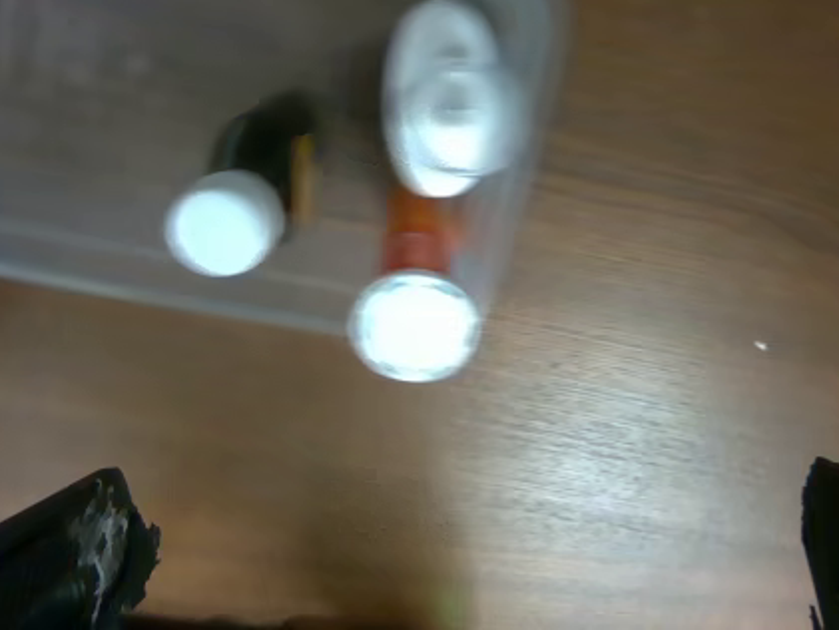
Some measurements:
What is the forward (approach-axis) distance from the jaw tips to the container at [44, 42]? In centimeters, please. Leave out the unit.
22.5

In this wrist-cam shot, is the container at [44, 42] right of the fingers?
No

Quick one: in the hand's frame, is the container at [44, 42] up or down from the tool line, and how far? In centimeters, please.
up by 4.4

